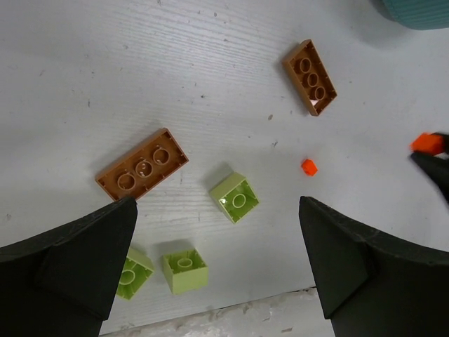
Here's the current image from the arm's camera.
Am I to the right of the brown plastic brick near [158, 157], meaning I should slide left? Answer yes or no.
yes
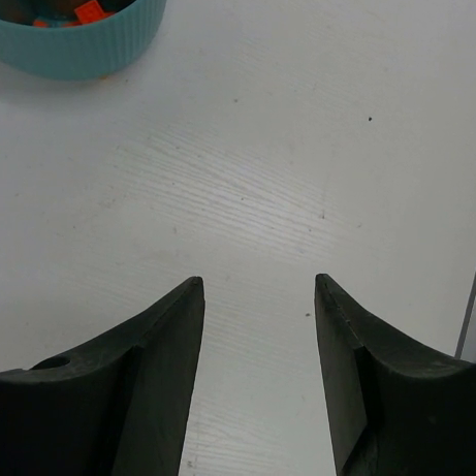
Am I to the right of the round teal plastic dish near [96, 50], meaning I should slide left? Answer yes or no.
yes
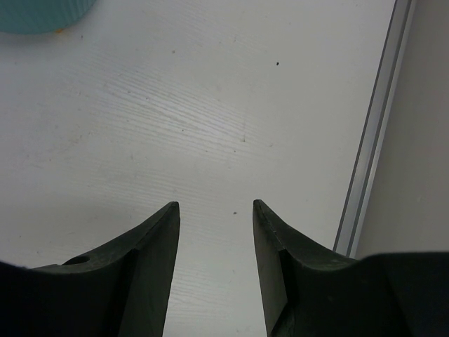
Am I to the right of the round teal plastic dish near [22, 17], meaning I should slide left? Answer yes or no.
yes
